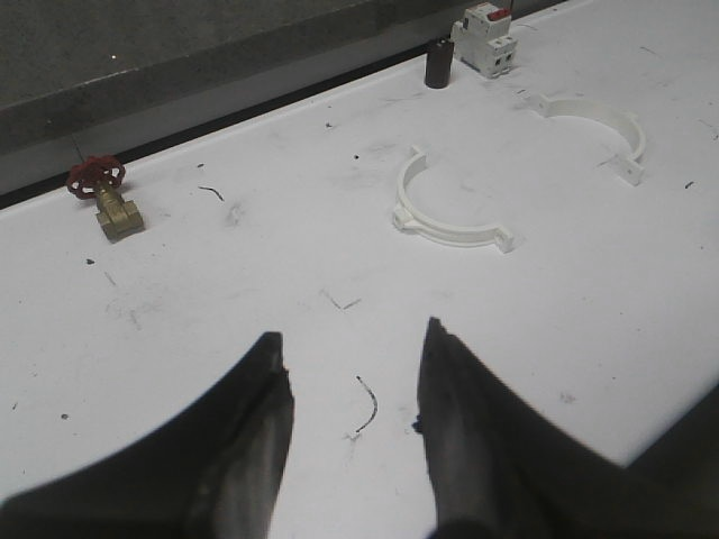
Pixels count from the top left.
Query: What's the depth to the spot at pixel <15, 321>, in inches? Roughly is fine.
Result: 17
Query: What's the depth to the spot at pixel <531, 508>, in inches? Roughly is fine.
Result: 3
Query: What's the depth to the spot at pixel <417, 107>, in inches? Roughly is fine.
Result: 25
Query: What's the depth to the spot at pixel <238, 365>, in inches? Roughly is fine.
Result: 4
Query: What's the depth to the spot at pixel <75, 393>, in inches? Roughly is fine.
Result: 15
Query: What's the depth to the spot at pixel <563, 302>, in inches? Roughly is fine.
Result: 18
